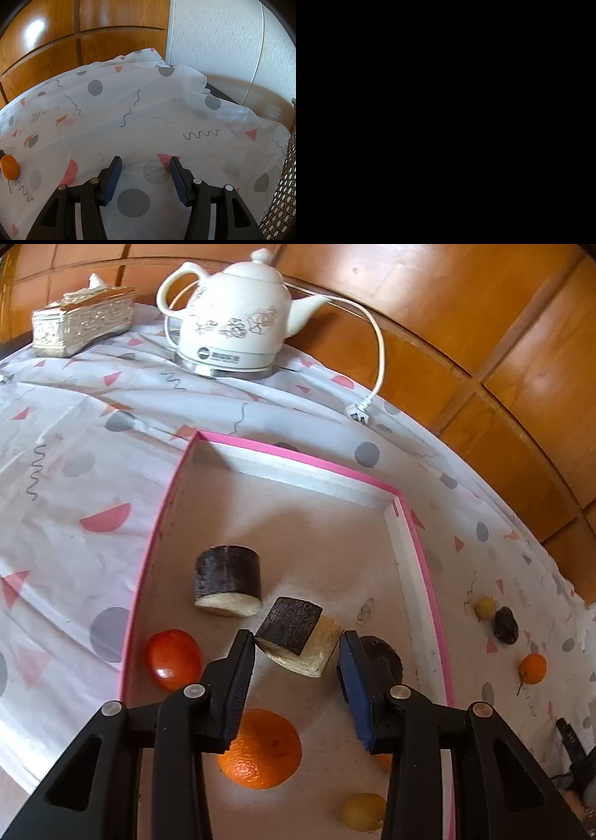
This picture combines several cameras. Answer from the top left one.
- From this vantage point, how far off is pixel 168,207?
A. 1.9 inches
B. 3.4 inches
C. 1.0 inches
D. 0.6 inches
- B
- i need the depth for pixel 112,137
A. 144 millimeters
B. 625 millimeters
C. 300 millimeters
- A
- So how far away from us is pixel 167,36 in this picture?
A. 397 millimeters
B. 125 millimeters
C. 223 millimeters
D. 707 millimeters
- A
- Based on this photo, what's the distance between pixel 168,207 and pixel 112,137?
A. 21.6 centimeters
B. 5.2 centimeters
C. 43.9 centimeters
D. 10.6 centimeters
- D
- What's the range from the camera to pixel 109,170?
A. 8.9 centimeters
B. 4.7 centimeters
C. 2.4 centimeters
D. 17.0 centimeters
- A
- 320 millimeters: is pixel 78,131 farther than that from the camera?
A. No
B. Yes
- A
